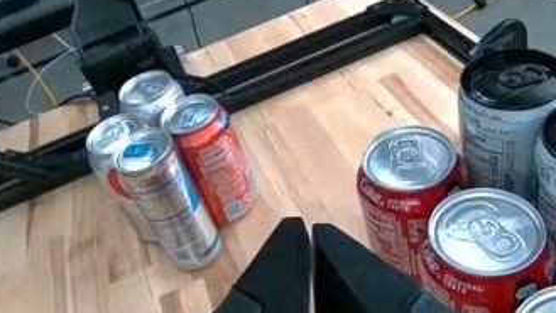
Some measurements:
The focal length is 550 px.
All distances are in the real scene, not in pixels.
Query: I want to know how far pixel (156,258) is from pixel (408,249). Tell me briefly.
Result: Somewhere around 291 millimetres.
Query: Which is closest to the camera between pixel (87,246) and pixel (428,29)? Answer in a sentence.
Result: The nearer one is pixel (87,246).
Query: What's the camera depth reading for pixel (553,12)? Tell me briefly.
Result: Depth: 2197 millimetres.
